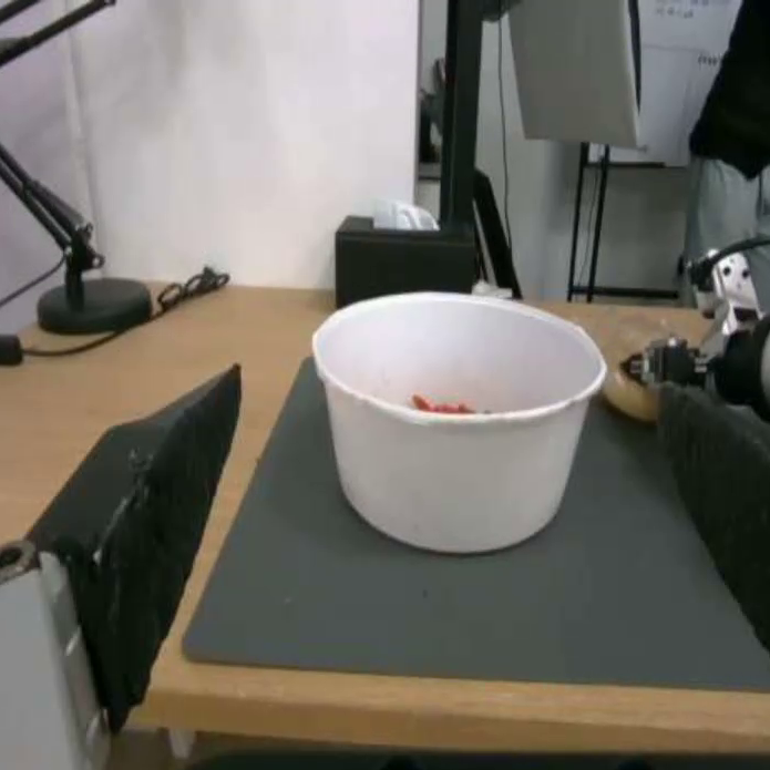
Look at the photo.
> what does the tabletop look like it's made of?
It looks like light-coloured wood or a wood laminate.
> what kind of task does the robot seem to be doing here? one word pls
Manipulation
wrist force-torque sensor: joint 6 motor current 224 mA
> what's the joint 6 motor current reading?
The joint 6 motor current is 224 mA.
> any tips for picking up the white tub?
Grip gently, keep it upright.
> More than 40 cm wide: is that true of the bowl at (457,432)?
No.
